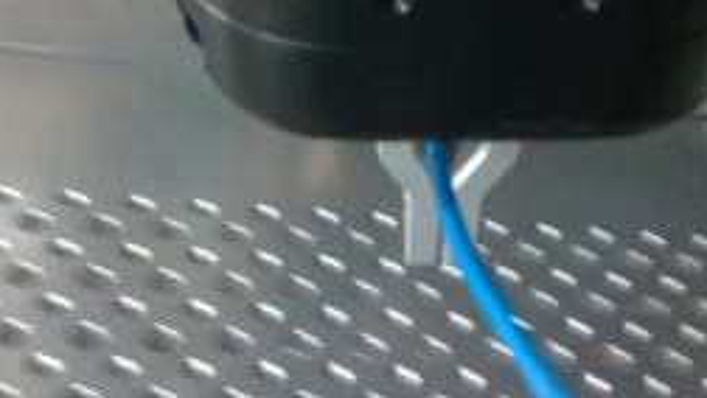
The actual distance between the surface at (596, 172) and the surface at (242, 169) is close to 13.5cm.
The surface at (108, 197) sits 27.7cm from the camera.
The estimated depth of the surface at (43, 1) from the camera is 33.5cm.
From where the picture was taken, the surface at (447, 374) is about 25.4cm away.
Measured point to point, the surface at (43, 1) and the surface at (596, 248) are 22.9cm apart.
